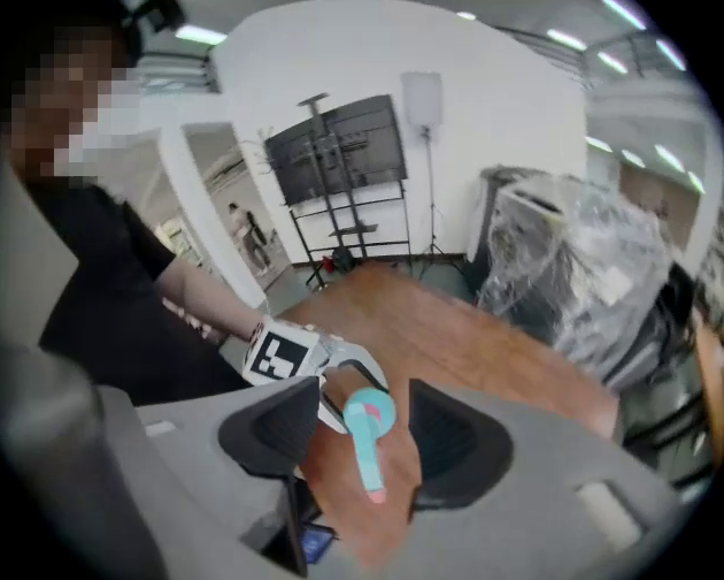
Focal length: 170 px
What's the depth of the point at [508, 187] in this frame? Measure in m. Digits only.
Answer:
0.491
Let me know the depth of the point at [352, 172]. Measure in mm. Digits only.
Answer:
1236
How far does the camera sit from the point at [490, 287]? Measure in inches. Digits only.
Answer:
25.3
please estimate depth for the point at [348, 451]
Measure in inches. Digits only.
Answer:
9.9
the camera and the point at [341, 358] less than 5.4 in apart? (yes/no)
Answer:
No.
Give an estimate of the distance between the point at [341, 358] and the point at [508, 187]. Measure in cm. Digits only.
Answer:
82.0
